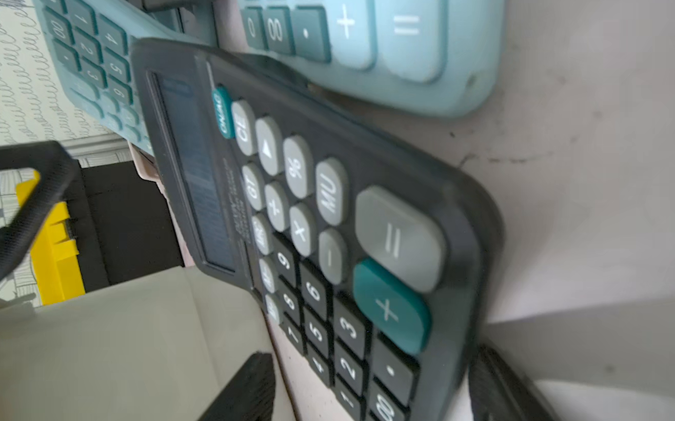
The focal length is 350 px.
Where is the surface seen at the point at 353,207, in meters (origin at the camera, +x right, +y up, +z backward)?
(0.004, 0.001, -0.085)

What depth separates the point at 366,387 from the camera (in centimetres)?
12.5

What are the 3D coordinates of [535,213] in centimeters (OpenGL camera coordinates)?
(4.4, 0.0, -7.3)

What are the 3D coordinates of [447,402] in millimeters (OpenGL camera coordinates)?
(29, -46, -93)

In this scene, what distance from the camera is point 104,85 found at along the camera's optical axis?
22.2cm

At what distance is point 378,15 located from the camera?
0.075 m

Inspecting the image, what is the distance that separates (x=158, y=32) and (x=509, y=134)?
0.582 ft

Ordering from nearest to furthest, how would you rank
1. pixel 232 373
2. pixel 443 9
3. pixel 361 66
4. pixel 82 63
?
pixel 443 9 < pixel 361 66 < pixel 82 63 < pixel 232 373

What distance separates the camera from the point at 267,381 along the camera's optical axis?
0.332ft

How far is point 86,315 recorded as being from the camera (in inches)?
9.28

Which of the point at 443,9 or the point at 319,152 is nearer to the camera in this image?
the point at 443,9

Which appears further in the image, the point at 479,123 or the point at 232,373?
the point at 232,373

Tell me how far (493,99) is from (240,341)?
24.8 centimetres

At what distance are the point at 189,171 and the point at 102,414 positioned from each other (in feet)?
0.497

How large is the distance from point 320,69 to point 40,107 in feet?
2.546

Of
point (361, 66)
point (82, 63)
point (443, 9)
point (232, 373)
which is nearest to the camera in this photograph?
point (443, 9)

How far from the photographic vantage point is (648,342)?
0.061m

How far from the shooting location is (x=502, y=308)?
8.8 centimetres

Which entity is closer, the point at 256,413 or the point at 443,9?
the point at 443,9

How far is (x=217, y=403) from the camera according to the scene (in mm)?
81

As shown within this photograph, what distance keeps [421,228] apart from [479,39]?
0.035 meters

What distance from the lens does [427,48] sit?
0.067 m
